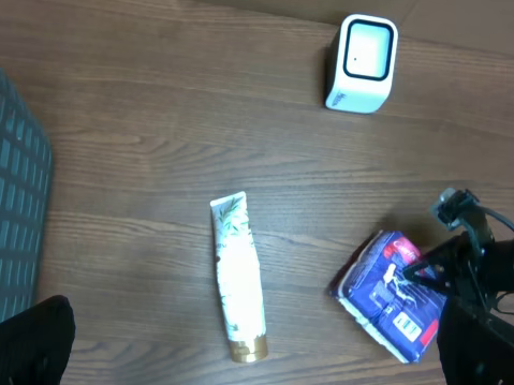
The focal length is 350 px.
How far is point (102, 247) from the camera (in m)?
0.468
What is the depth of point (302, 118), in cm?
55.7
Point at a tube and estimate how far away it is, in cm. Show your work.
Pixel: (238, 271)
Edge pixels: (230, 196), (247, 362)
Size in the image = √((247 - 230)² + (362 - 196)²) = 167 px
True size ≈ 20.9 cm
Depth = focal length · true size / size in the image = 350 · 20.9 / 167 = 43.8 cm
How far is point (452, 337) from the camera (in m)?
0.082
